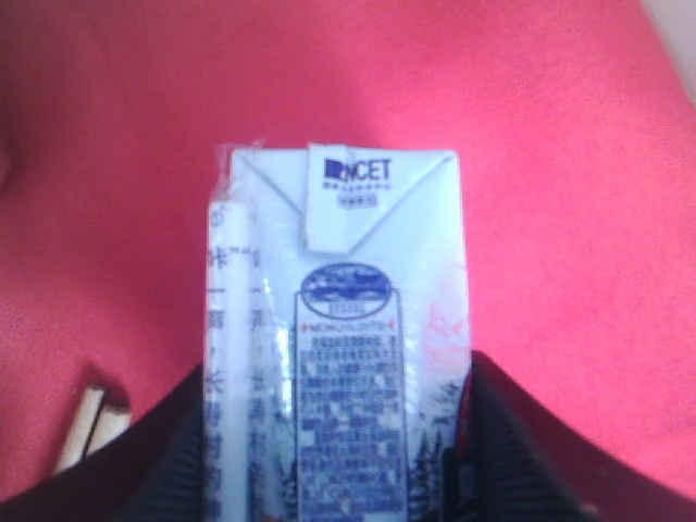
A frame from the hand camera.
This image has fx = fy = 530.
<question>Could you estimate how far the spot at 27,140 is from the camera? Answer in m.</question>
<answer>0.133</answer>
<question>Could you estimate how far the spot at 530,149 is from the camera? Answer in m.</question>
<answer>0.150</answer>
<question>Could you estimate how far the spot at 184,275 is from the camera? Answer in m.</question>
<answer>0.135</answer>
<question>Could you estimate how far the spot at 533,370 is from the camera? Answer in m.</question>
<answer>0.145</answer>
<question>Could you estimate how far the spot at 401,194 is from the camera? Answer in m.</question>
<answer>0.097</answer>
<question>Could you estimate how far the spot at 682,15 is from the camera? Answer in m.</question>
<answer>0.148</answer>
